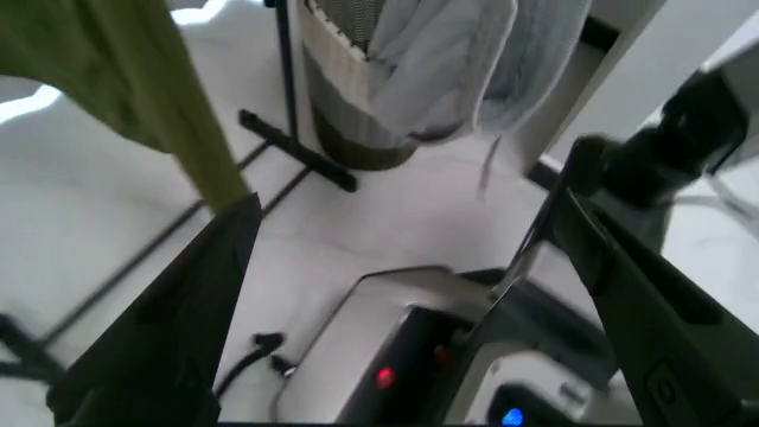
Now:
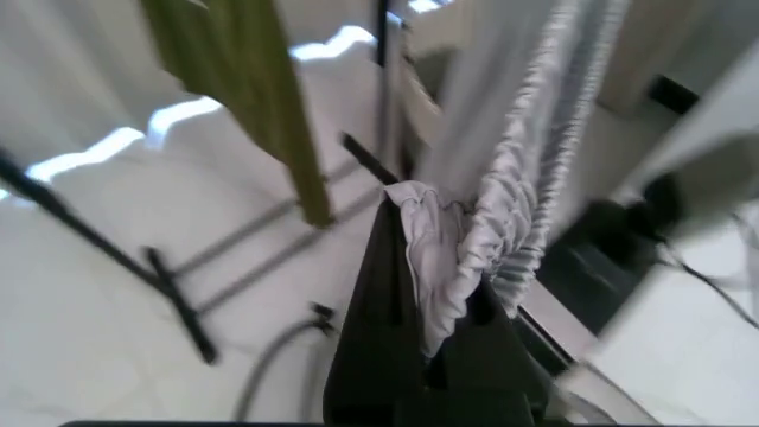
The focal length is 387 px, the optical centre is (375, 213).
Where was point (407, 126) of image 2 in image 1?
[325, 88]
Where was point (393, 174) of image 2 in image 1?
[313, 150]
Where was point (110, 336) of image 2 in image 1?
out of view
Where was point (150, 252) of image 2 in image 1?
[0, 323]
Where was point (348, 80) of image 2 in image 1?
[232, 48]
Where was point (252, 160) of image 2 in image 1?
[127, 166]
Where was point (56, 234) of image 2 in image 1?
out of view
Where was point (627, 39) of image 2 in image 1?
out of view
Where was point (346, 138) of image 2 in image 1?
[247, 118]
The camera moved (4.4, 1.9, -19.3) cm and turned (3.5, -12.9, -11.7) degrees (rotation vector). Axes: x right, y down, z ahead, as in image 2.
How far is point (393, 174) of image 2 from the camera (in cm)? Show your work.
In image 1: (313, 150)
Lens distortion: small
Corrected for the turn = (313, 150) rotated by (-3.5, 12.9, 11.7) degrees = (412, 172)
Disparity in x = 412 - 393 = 19 px
Pixels from centre = 412 - 375 = 37 px
Depth = (focal length * move right - pixels from centre * move ahead) / disparity = (387 * 4.4 - 37 * (-19.3)) / 19 = (1702.8 - (-714.1)) / 19 = 2416.9 / 19 = 127.2 cm
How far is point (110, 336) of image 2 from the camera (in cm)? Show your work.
In image 1: out of view, so can't triangulate
Depth ≈ 99.5 cm
